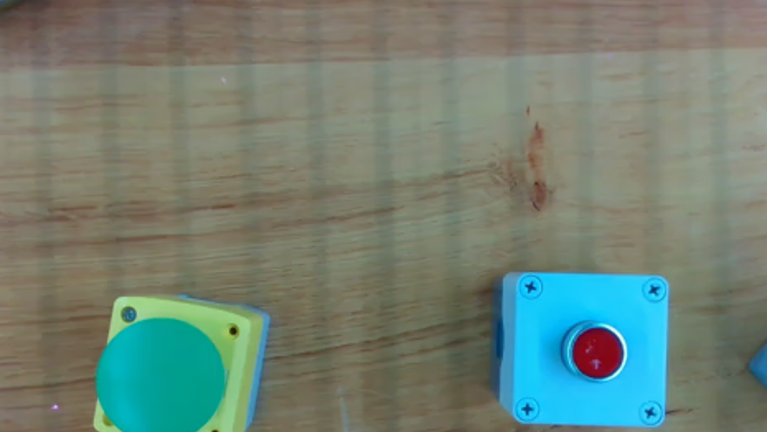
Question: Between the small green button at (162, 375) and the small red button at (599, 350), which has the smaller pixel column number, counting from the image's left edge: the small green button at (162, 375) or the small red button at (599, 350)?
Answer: The small green button

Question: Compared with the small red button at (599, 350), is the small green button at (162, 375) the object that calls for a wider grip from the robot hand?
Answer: Yes

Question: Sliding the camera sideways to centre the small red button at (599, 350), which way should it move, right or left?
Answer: Right

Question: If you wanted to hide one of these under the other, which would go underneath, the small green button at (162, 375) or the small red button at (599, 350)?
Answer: The small red button

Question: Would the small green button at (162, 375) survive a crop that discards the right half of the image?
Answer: Yes

